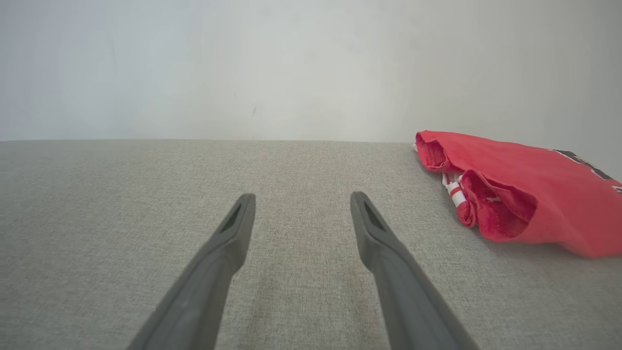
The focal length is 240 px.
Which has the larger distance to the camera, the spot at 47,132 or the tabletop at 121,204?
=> the spot at 47,132
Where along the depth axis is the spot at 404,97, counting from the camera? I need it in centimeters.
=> 46.1 centimeters
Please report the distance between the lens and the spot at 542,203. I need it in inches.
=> 5.6 inches
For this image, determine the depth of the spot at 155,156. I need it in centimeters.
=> 29.5 centimeters
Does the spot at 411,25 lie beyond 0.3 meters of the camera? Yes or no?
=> yes
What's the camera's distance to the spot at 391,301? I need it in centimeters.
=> 6.9 centimeters
